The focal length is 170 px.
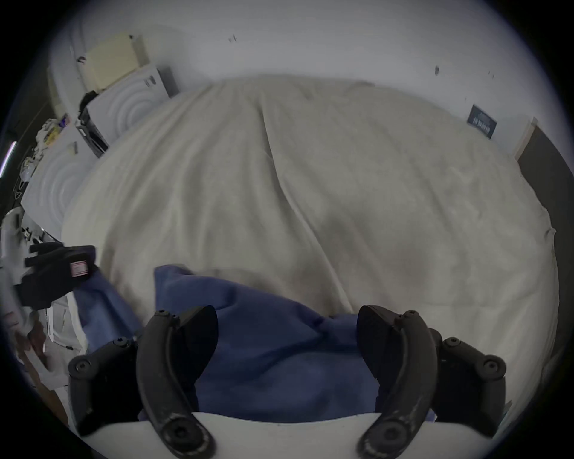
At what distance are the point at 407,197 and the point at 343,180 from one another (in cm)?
8.1

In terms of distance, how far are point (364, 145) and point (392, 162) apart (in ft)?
0.155

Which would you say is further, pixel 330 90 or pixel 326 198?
pixel 330 90

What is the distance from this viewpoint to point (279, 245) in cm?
15.2

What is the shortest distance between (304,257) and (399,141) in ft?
0.827

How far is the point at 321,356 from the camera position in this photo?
7.4 centimetres

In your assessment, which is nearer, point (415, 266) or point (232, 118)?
point (415, 266)

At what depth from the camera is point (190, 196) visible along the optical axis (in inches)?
7.60

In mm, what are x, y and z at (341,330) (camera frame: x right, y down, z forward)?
(29, 55, 79)

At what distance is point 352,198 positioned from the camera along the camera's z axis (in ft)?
0.556

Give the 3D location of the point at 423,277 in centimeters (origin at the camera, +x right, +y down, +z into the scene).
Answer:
(12.9, 4.5, 12.2)

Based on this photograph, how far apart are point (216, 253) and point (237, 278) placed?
3.3 cm

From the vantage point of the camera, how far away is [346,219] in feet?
0.519

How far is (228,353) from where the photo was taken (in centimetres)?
7.5

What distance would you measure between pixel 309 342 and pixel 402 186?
0.642 ft

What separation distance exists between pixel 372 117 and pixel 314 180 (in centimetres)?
23.4

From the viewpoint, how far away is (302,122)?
0.254 meters

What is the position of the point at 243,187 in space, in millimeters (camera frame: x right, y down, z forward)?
(-51, -49, 189)

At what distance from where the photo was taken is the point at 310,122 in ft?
0.829

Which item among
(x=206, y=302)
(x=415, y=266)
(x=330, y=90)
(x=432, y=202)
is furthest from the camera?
(x=330, y=90)

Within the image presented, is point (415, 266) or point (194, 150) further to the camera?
point (194, 150)

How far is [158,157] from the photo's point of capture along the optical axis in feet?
0.853

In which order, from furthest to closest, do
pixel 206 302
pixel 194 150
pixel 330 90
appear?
pixel 330 90 → pixel 194 150 → pixel 206 302
